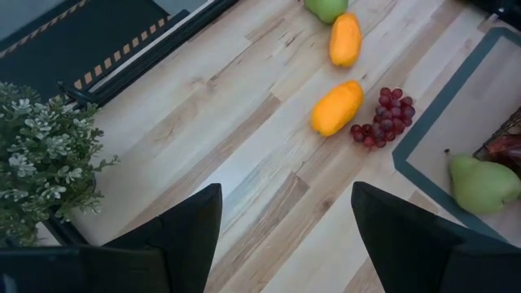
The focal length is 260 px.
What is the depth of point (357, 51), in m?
0.474
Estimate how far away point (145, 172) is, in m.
0.423
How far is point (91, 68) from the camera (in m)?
1.431
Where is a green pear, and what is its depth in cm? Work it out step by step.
Position in the image: (487, 183)
Edge pixels: (475, 213), (489, 162)
Span in the image = √((489 - 475)² + (213 - 162)²) = 53 px
Actual span ≈ 7.7 cm
Distance = focal length · actual span / span in the image = 260 · 7.7 / 53 = 37.8 cm
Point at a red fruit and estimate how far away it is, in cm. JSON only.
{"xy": [396, 94], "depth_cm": 44.5}
